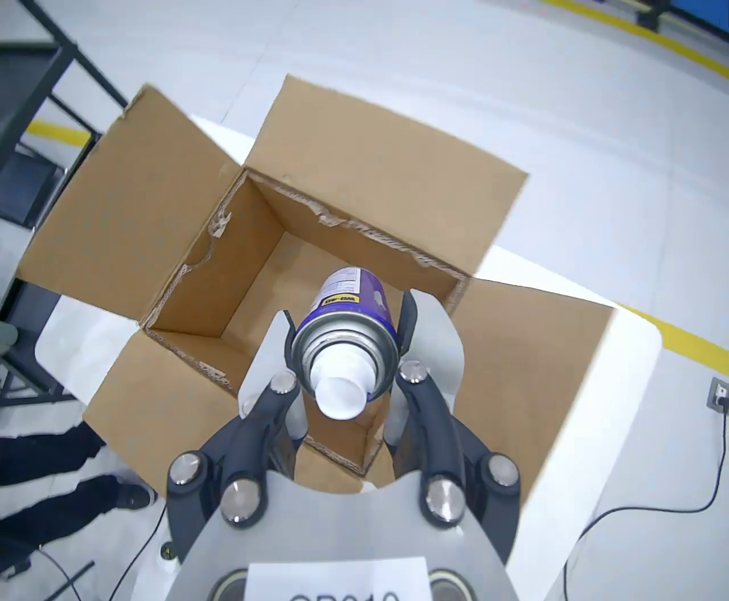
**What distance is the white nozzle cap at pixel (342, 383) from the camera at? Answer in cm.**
8.6 centimeters

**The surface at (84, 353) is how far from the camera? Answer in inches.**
18.8 inches

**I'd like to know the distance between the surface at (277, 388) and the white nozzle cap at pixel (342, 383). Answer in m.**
0.020 meters

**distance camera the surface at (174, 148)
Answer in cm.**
28.1 centimeters

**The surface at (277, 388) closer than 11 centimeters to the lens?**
yes

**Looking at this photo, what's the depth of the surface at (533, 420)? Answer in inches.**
7.2 inches

